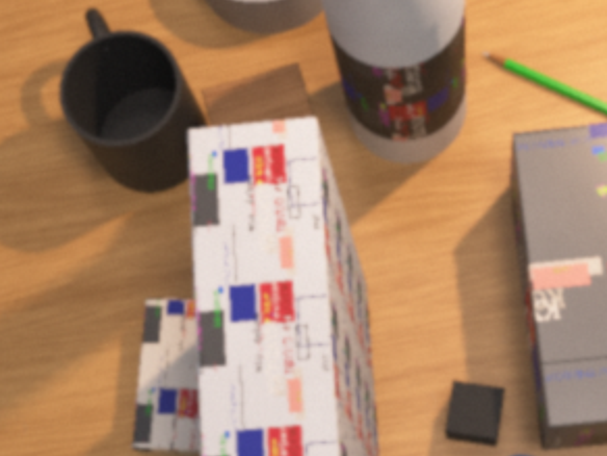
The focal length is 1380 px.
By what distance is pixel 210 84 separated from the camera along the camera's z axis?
91.1cm

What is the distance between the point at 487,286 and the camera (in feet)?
2.784

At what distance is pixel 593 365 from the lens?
2.409ft

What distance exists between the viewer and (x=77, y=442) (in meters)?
0.851

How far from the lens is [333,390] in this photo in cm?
55.7

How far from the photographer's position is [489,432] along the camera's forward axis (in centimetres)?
79.2
